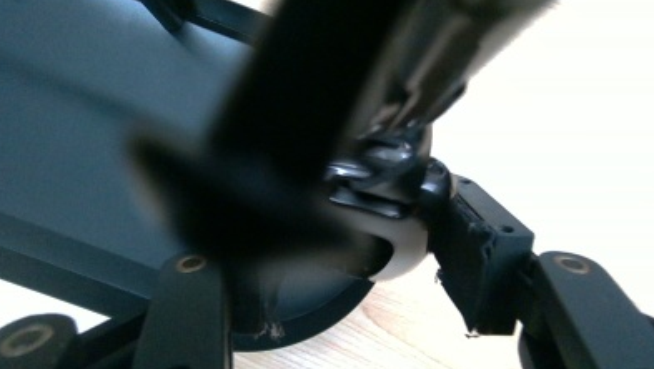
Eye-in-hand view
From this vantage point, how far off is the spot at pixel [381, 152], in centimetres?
Approx. 7.8 cm

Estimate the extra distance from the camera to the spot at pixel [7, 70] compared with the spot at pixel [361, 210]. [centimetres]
Approx. 10.4 cm

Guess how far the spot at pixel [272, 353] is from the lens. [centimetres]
Approx. 19.2 cm

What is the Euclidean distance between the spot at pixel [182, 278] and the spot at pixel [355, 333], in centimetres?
Approx. 15.2 cm

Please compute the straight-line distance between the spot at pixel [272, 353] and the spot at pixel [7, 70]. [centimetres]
Approx. 20.3 cm

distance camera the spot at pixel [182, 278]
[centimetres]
Approx. 6.5 cm

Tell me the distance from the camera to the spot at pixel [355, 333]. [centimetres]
Approx. 19.6 cm

